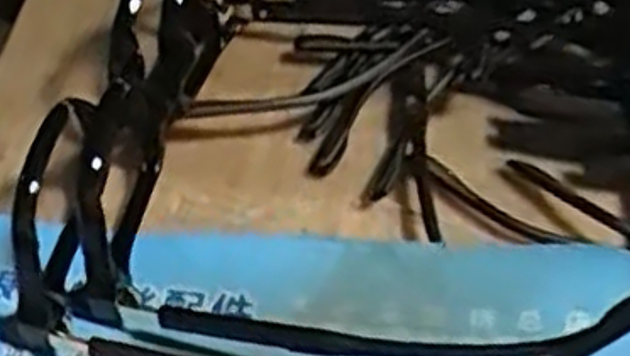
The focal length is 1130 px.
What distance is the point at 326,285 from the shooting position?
0.30 metres

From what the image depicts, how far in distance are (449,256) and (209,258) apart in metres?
0.06

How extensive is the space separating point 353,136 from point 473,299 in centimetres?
7.4

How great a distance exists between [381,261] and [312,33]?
3.90 inches

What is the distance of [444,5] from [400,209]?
0.248 feet

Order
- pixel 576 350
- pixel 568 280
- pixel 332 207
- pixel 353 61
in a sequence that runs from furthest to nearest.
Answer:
pixel 353 61 → pixel 332 207 → pixel 568 280 → pixel 576 350

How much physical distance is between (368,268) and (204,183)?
6.2cm

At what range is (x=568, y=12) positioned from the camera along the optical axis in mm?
356

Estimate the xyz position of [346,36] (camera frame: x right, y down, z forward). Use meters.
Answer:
(0.010, -0.045, 0.369)

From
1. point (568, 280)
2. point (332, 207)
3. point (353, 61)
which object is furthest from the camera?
point (353, 61)

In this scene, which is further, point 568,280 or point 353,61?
point 353,61

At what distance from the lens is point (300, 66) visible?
37.1 cm

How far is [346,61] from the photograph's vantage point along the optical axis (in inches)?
14.45

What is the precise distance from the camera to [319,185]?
0.34 m

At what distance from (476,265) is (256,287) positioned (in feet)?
0.19

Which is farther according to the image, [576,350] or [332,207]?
[332,207]

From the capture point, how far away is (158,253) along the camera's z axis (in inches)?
12.13

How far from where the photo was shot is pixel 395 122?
1.148ft

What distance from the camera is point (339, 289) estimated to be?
30.1 centimetres

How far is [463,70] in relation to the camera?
0.36m

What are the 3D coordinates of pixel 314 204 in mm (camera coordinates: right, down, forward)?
(0, 8, 330)

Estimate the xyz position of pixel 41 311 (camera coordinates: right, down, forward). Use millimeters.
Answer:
(-68, 33, 275)
